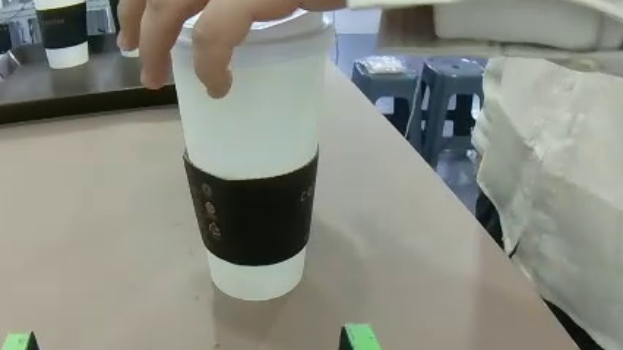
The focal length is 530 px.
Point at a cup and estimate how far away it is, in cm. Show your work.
Pixel: (250, 160)
Edge pixels: (184, 155), (316, 155)
Apparent span = 316 − 184 = 132 px
Actual span ≈ 7.1 cm
Depth = focal length × actual span / apparent span = 530 × 7.1 / 132 = 28.5 cm
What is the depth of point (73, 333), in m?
0.296
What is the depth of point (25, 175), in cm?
47.5
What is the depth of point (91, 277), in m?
0.343
